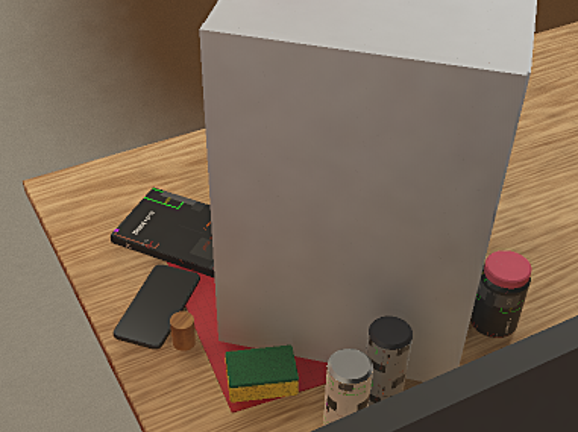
farther item, the can @ x=346, y=384 vs the book @ x=170, y=231: the book
greater camera distance (the sponge @ x=261, y=373, the spot at pixel x=510, y=200): the spot at pixel x=510, y=200
extra depth of the spot at pixel x=518, y=203 over the jar @ x=501, y=294: 28.2 cm
the spot at pixel x=296, y=352 depth value: 116.0 cm
the spot at pixel x=522, y=279 z distance from camera: 112.8 cm
the spot at pixel x=85, y=147 depth estimate: 256.2 cm
the spot at pixel x=187, y=256 z distance from camera: 128.6 cm
